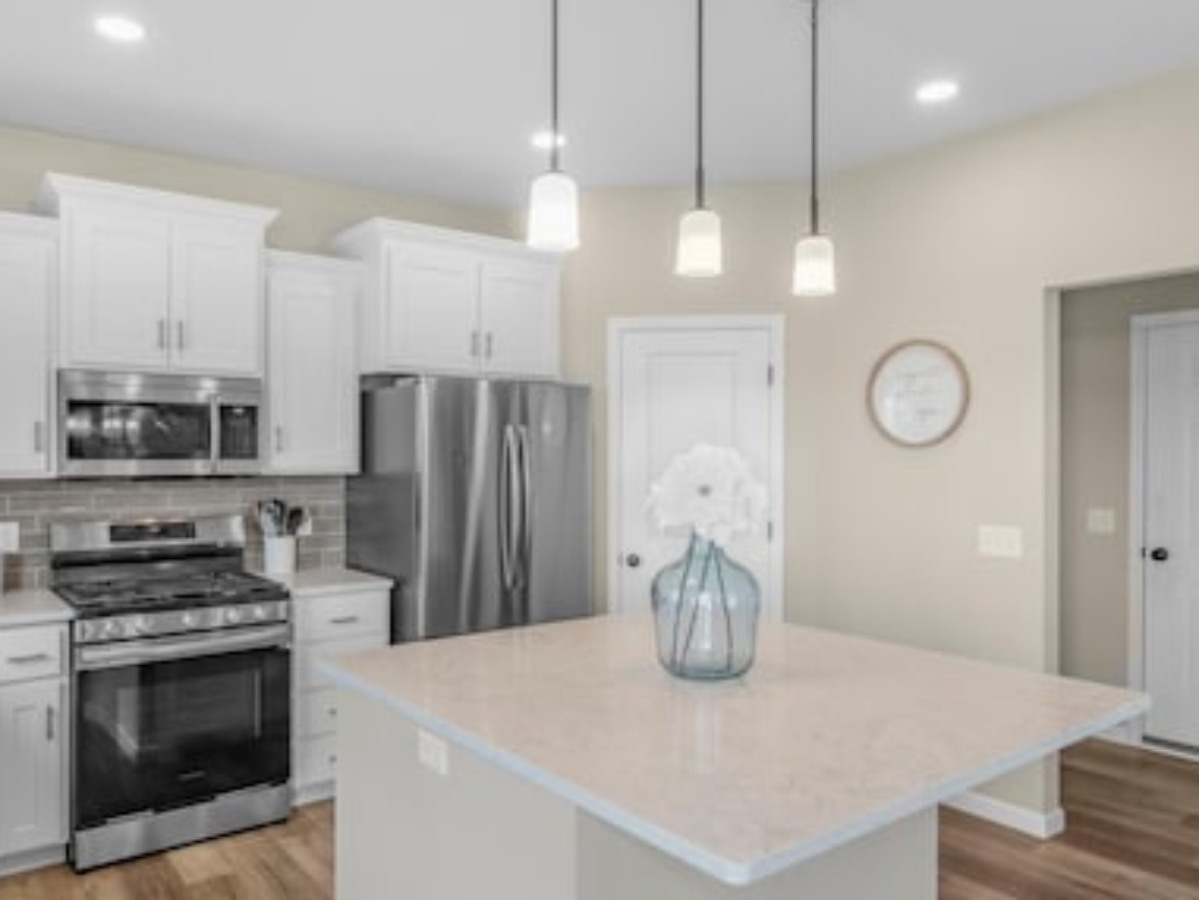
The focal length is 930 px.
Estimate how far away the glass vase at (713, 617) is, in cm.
210.2
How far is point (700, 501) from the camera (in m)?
2.064
